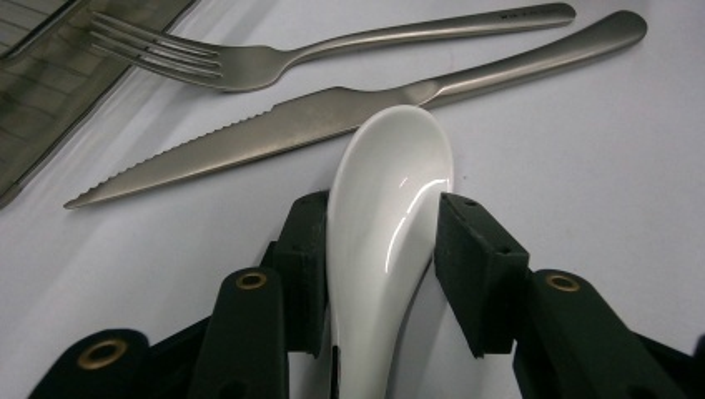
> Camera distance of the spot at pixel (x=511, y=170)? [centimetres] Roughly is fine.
13 centimetres
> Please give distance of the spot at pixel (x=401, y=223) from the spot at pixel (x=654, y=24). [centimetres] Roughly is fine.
16 centimetres
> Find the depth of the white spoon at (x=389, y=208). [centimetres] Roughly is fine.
10 centimetres
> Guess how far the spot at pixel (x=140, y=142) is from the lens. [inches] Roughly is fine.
5 inches
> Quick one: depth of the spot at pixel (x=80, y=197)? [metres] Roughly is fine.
0.11 metres
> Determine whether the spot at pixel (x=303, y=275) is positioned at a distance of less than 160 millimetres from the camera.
yep
